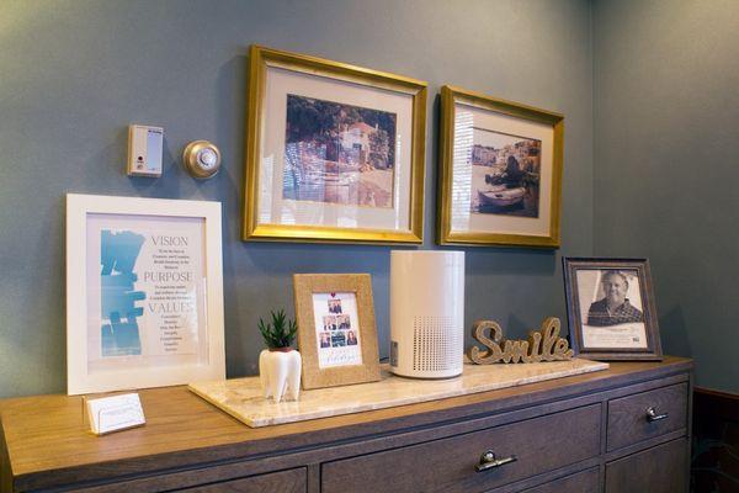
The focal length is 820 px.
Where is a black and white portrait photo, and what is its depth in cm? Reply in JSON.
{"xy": [612, 307], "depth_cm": 239.0}
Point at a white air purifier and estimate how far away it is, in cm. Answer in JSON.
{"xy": [426, 313], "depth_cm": 195.3}
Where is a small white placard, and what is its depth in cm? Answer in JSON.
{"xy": [115, 413], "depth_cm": 153.6}
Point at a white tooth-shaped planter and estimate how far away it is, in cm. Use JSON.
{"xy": [280, 374], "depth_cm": 170.1}
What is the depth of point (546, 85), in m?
2.712
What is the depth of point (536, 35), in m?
2.681
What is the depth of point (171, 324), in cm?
191.7
